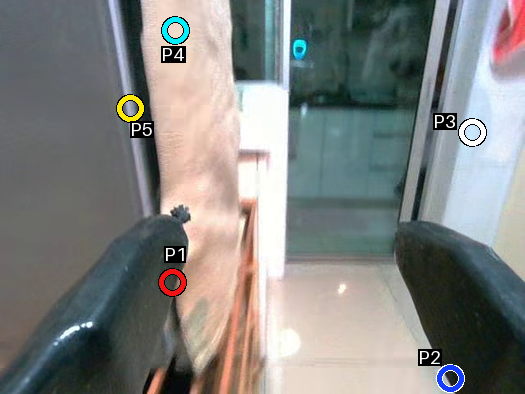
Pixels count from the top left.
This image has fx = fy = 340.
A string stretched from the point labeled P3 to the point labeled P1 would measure 1366 millimeters.
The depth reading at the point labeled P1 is 89 millimeters.
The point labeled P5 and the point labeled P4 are 64 millimeters apart.
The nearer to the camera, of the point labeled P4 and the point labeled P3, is the point labeled P4.
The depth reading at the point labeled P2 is 74 millimeters.
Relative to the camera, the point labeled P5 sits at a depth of 244 millimeters.
